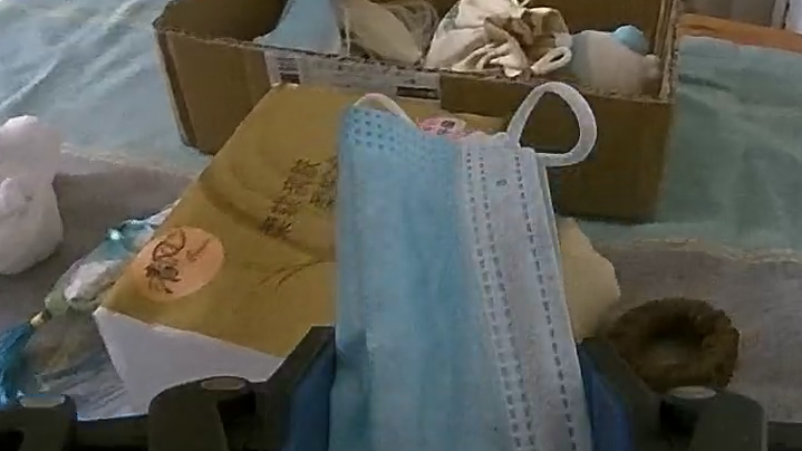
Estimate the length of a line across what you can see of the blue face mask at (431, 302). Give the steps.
Physical size ≈ 3.7 cm
Edges: (337, 304), (565, 301)
Size in the image = sqrt((565 - 337)^2 + (304 - 301)^2) = 228 px
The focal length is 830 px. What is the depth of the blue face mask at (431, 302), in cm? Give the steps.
Depth = focal length * physical size / size in the image = 830 * 3.7 / 228 = 13.5 cm
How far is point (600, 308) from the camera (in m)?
0.279
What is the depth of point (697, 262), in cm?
32.0
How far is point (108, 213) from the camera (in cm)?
35.0
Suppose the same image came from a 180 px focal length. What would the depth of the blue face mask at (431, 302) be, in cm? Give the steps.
Depth = focal length * physical size / size in the image = 180 * 3.7 / 228 = 2.9 cm
